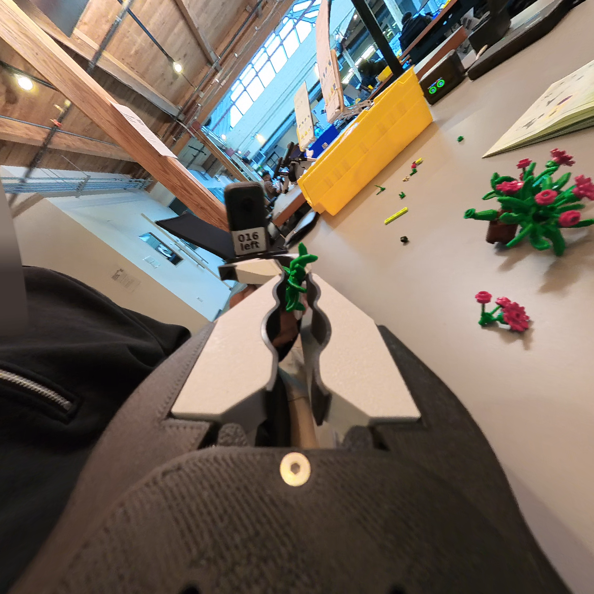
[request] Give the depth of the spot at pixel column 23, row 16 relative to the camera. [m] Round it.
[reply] Roughly 1.47 meters.
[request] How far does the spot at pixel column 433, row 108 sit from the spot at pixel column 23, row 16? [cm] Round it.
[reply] About 245 centimeters.
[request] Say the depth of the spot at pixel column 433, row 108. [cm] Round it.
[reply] The depth is 57 centimeters.
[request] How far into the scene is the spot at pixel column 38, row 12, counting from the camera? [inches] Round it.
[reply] Approximately 70 inches.
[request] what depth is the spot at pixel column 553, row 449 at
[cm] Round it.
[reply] It's 9 centimeters away.
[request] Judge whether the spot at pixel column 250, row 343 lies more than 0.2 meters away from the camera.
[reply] no
